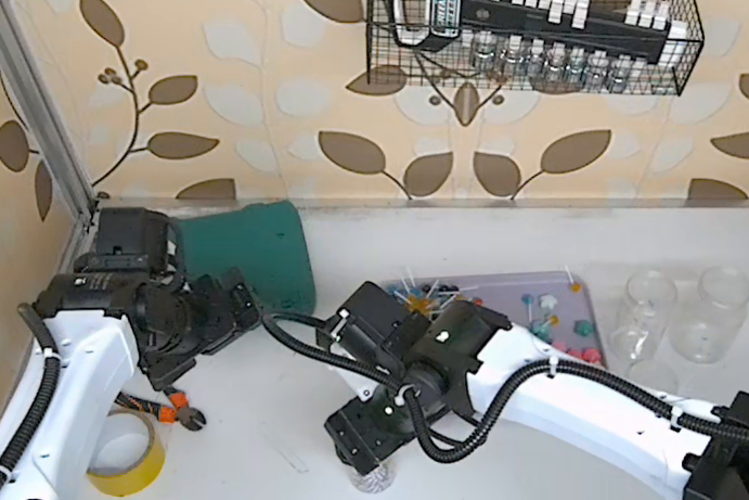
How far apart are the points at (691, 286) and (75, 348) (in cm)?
71.7
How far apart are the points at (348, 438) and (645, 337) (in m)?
0.434
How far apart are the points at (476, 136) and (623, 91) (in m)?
0.299
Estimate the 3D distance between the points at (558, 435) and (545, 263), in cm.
59.4
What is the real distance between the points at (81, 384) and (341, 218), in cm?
71.3
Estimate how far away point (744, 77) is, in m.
1.089
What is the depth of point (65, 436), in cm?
49.8
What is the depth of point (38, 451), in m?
0.482
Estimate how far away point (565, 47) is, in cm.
88.2
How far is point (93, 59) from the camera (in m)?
1.067
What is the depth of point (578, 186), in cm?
123.2
